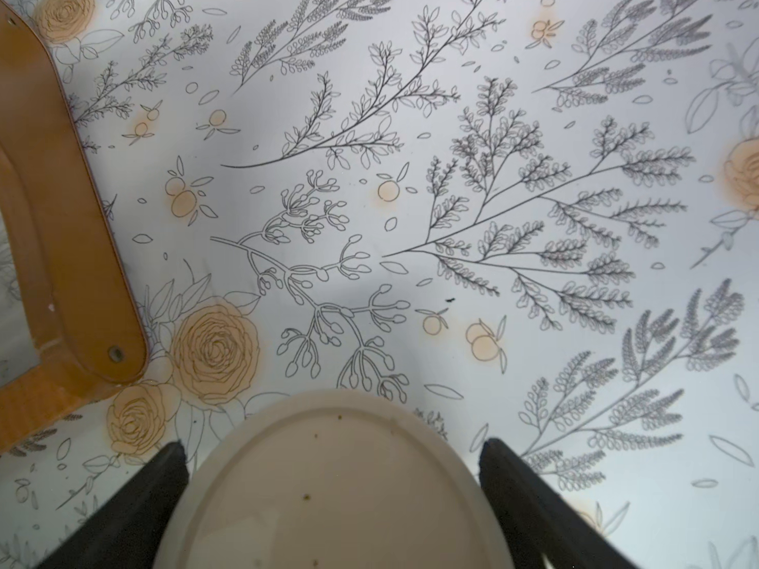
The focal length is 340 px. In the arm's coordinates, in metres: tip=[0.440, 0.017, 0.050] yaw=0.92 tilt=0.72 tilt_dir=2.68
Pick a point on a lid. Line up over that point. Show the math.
Lid: pixel (327, 507)
Spot straight below the gripper: (331, 460)
Error right in the picture ≈ 0.002 m
Error up in the picture ≈ -0.003 m
Picture right, in the arm's axes = (cos(yaw), sin(yaw)) = (cos(0.92), sin(0.92)) = (0.606, 0.796)
Picture up, in the arm's axes = (-sin(yaw), cos(yaw)) = (-0.796, 0.606)
Move = error right · picture right + error up · picture up = 0.002 · (0.606, 0.796) + (-0.003) · (-0.796, 0.606) = (0.004, 0.000) m
Target = tip + move = (0.440, 0.017) + (0.004, 0.000) = (0.444, 0.017) m
Distance to move = √(0.004² + 0.000²) = 0.004 m
Lined up to begin with (within 0.02 m)? 0.004 < 0.02, so yes
